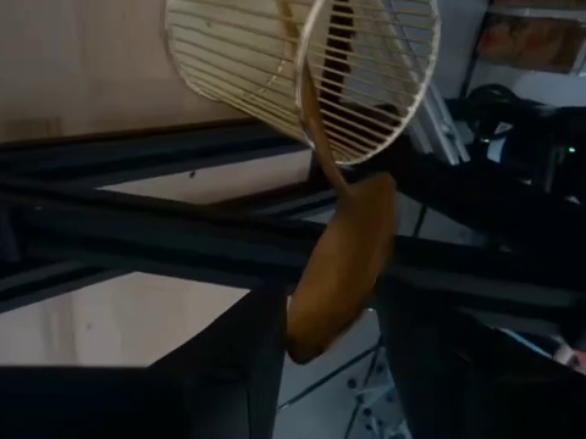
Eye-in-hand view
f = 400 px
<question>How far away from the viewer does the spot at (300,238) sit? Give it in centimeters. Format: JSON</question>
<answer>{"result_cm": 13.9}</answer>
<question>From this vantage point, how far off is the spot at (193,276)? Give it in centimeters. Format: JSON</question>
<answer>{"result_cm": 14.0}</answer>
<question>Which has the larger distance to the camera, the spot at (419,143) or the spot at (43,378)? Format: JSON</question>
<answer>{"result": "spot at (419,143)"}</answer>
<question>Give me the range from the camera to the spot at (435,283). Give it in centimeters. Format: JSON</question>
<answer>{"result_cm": 13.8}</answer>
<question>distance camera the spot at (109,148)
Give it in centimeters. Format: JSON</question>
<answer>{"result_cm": 19.2}</answer>
